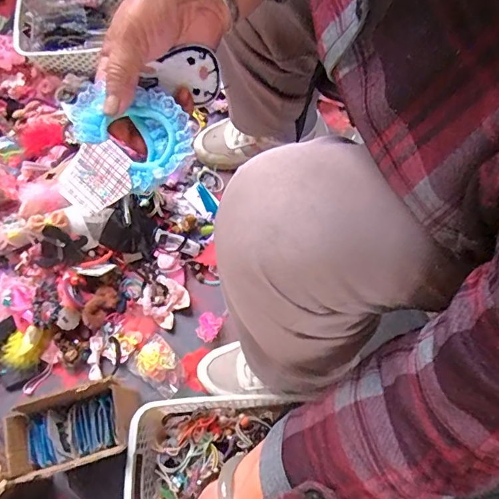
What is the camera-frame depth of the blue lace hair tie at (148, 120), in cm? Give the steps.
Edge pixels: (88, 85), (177, 169)
True size parallel to the image plane ≈ 8.8 cm
Apparent size = sqrt((177 - 88)^2 + (169 - 85)^2) = 122 px
Focal length ≈ 450 px
Distance = focal length * true size / apparent size = 450 * 8.8 / 122 = 32.5 cm
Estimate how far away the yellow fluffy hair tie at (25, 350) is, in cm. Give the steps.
Edge pixels: (1, 347), (47, 347)
True size parallel to the image plane ≈ 6.9 cm
Apparent size = 47 - 1 = 46 px
Distance = focal length * true size / apparent size = 450 * 6.9 / 46 = 67.5 cm
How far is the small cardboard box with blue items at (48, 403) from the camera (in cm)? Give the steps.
Edge pixels: (4, 446), (140, 406)
True size parallel to the image plane ≈ 19.2 cm
Apparent size = sqrt((140 - 4)^2 + (446 - 406)^2) = 142 px
Distance = focal length * true size / apparent size = 450 * 19.2 / 142 = 60.8 cm
